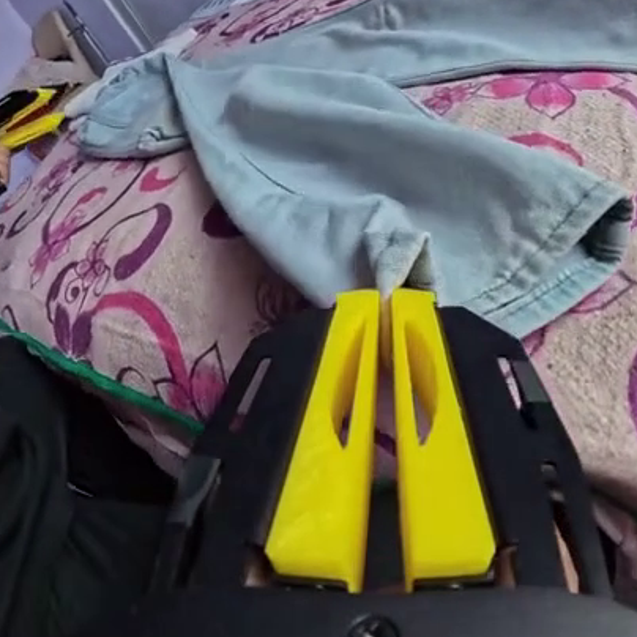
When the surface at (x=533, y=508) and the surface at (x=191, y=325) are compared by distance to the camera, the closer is the surface at (x=533, y=508).
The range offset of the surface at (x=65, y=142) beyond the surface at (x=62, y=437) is 0.379 metres.
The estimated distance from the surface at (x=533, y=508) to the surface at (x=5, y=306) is 0.820 metres.
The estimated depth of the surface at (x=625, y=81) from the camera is 0.290 metres.
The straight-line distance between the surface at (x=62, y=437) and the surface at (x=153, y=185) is 0.379 metres.
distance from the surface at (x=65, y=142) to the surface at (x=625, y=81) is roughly 1.144 metres
